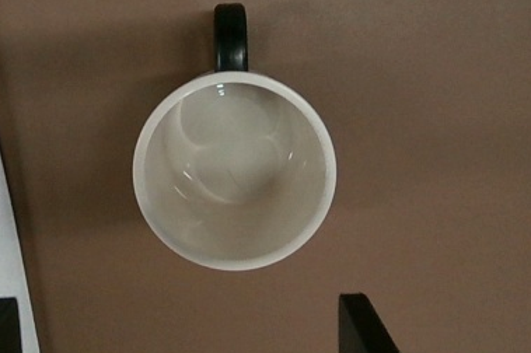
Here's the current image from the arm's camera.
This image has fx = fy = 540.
**With y pointing up, when moving the mouse from the cup to the handle, is the vertical offset negative or positive?
Options: positive | negative**
positive

**If the photo were rotated 90 degrees clockwise, which would be further left: the cup or the handle?
Options: the handle | the cup**
the cup

